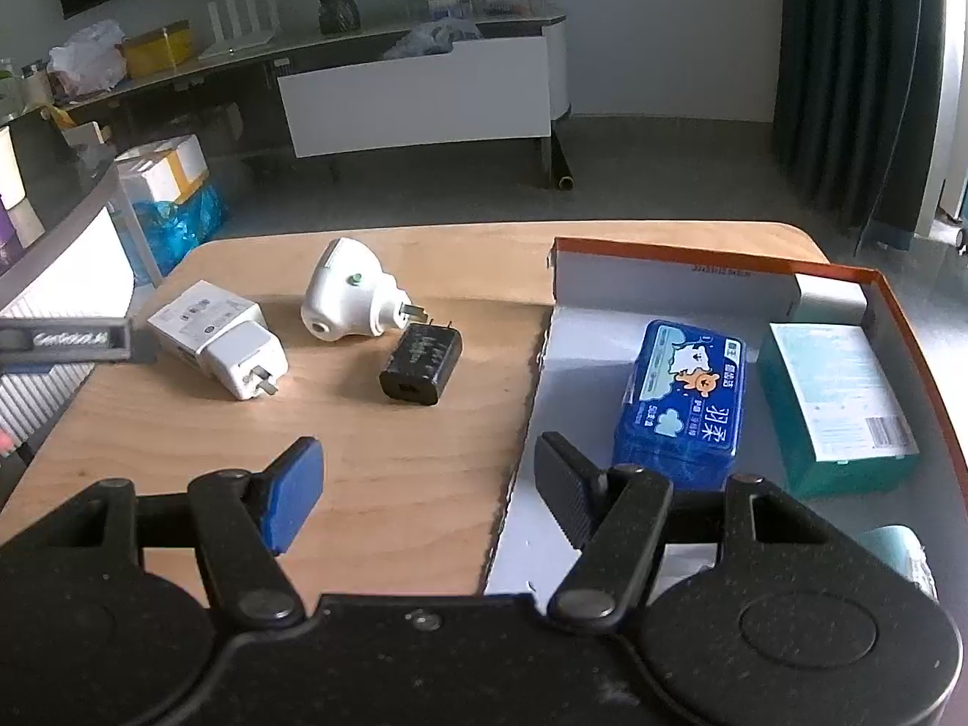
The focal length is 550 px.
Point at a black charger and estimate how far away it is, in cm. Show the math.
Position in the image: (421, 364)
Edge pixels: (402, 401), (440, 325)
Span in the image = √((440 - 402)² + (401 - 325)²) = 85 px
Physical span ≈ 4.8 cm
Depth = focal length × physical span / span in the image = 550 × 4.8 / 85 = 31.1 cm
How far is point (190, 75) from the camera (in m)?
1.17
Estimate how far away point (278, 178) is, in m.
1.50
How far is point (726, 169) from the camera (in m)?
1.23
